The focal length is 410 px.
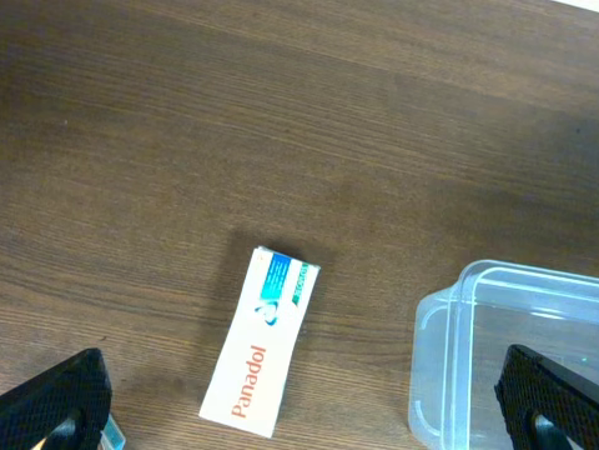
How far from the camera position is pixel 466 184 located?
14.70 inches

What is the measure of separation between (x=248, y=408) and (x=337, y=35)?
0.348 meters

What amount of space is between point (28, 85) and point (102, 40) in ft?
0.248

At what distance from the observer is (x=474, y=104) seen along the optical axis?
1.317 feet

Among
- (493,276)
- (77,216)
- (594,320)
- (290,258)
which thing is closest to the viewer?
(493,276)

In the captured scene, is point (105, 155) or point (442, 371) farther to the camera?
point (105, 155)

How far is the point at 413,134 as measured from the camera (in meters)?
0.382

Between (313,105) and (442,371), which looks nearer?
(442,371)

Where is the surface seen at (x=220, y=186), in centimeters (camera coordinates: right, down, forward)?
(-6.7, -3.2, 34.4)

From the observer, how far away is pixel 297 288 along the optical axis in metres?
0.297

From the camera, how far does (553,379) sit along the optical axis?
7.5 cm

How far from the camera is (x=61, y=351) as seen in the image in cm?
29.3

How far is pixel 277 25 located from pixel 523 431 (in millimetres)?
402

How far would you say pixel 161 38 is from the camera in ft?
1.245

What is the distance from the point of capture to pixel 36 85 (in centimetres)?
35.1

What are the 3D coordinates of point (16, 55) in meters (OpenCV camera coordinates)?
(-0.247, -0.148, 0.356)

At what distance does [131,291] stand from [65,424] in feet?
0.804

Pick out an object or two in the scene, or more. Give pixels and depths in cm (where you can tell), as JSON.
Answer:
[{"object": "container", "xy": [446, 363]}, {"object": "desk", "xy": [157, 125], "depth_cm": 35.3}, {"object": "box", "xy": [261, 343], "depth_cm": 28.2}]
